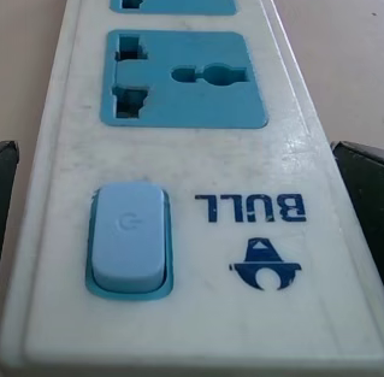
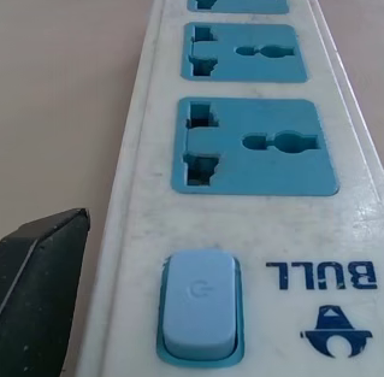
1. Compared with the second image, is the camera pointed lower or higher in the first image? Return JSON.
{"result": "lower"}
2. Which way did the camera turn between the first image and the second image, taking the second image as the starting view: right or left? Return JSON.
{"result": "right"}
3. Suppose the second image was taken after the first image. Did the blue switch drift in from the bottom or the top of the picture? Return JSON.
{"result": "the top"}
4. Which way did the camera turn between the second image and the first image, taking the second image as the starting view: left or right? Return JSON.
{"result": "right"}
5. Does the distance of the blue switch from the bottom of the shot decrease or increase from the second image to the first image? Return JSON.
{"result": "increase"}
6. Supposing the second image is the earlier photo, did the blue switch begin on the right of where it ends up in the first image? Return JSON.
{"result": "yes"}
